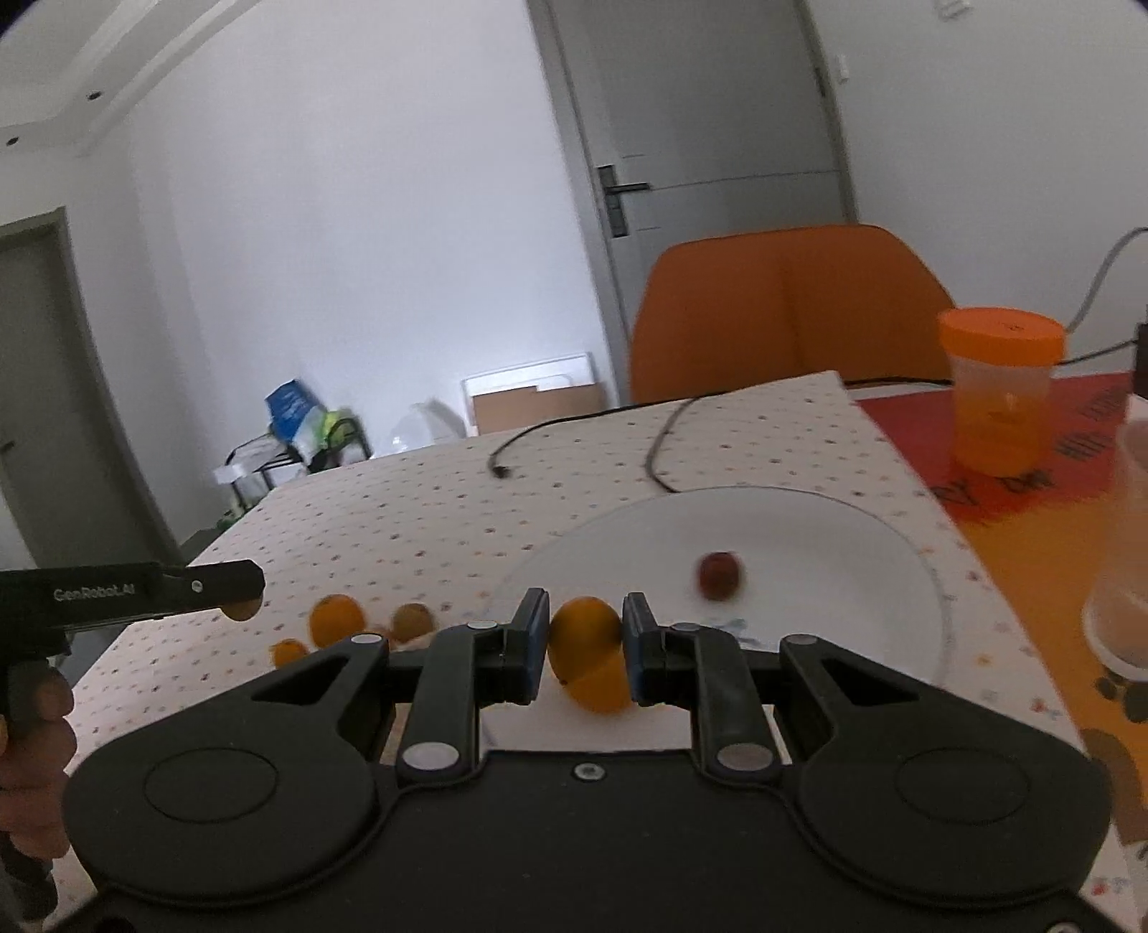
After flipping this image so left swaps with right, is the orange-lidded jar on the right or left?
Left
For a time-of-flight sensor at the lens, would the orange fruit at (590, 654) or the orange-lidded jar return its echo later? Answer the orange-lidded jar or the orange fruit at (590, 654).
The orange-lidded jar
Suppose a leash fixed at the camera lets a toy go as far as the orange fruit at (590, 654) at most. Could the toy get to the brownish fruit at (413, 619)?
No
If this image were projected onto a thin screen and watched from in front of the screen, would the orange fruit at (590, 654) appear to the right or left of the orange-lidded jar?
Left
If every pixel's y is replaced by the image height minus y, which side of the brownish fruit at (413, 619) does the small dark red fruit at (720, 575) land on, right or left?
Right
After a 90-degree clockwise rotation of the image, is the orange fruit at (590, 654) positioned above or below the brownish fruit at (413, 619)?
Below
